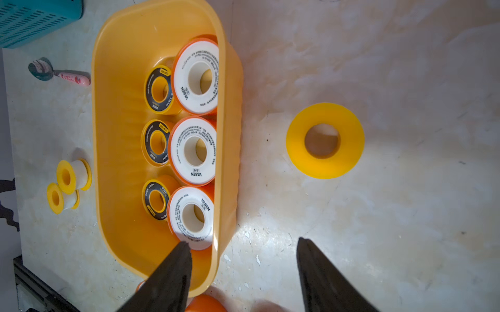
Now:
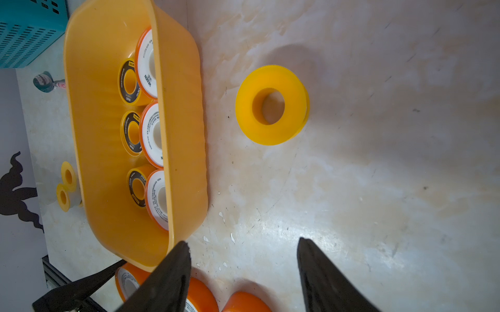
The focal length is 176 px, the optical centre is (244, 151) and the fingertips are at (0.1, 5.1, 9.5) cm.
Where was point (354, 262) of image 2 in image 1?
[386, 294]
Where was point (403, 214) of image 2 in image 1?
[439, 254]
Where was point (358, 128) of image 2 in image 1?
[404, 171]
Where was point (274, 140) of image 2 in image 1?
[325, 174]
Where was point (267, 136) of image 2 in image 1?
[317, 169]
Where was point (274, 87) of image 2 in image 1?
[331, 124]
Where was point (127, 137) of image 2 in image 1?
[149, 145]
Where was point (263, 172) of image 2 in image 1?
[300, 199]
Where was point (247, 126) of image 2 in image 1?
[296, 156]
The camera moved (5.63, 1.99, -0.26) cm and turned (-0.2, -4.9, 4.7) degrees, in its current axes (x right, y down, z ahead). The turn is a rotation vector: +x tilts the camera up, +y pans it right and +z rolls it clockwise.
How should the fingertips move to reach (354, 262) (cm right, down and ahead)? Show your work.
Match in image 1: (386, 294)
Lens distortion: small
Corrected for the turn = (386, 294) rotated by (0.2, 4.9, -4.7) degrees = (425, 291)
Parallax in x = 425 - 354 = 71 px
Pixels from centre = 425 - 244 = 181 px
Depth = (focal length * move right - pixels from centre * move ahead) / parallax = (176 * 5.63 - 181 * (-0.26)) / 71 = (990.88 - (-47.06)) / 71 = 1037.94 / 71 = 14.6 cm
Right of the camera ~ 9.2 cm
Down from the camera ~ 8.7 cm
From the fingertips = (right, down, depth) - fingertips = (9.2, 8.7, 14.6) - (0.1, 5.1, 9.5) = (9.1, 3.6, 5.1) cm
Between the fingers? no
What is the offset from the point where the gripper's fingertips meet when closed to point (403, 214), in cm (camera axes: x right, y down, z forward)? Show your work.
Match in image 1: (439, 254)
Lens distortion: small
Corrected for the turn = (439, 254) rotated by (0.2, 4.9, -4.7) degrees = (485, 246)
Parallax in x = 485 - 403 = 82 px
Pixels from centre = 485 - 244 = 241 px
Depth = (focal length * move right - pixels from centre * move ahead) / parallax = (176 * 5.63 - 241 * (-0.26)) / 82 = (990.88 - (-62.66)) / 82 = 1053.54 / 82 = 12.8 cm
Right of the camera ~ 11.6 cm
Down from the camera ~ 4.3 cm
From the fingertips = (right, down, depth) - fingertips = (11.6, 4.3, 12.8) - (0.1, 5.1, 9.5) = (11.5, -0.8, 3.3) cm
Between the fingers? no
